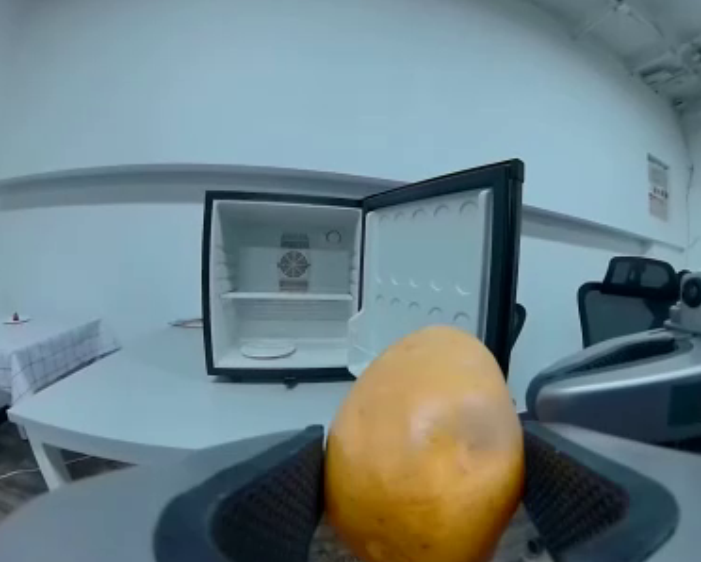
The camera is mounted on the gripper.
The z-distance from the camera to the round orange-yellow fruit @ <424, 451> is 62 millimeters.
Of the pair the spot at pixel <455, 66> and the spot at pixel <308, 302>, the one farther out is the spot at pixel <455, 66>.
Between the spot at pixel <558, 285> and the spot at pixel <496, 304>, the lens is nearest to the spot at pixel <496, 304>.
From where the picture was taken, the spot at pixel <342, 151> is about 1340 millimeters away.
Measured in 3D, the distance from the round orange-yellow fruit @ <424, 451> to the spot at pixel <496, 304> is 346 millimeters.
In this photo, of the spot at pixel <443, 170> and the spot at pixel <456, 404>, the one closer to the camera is the spot at pixel <456, 404>.
